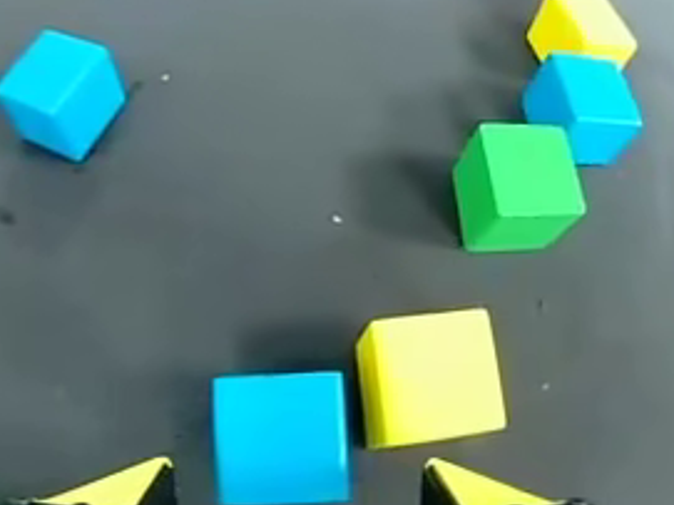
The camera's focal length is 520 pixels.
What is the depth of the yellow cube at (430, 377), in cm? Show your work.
Physical size ~ 3.0 cm
Edges: (424, 315), (437, 442)
Size in pixels = sqrt((437 - 424)**2 + (442 - 315)**2) = 128 px
Distance = focal length * physical size / size in pixels = 520 * 3.0 / 128 = 12.2 cm
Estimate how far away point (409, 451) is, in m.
0.139
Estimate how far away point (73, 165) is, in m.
0.168
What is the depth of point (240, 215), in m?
0.162
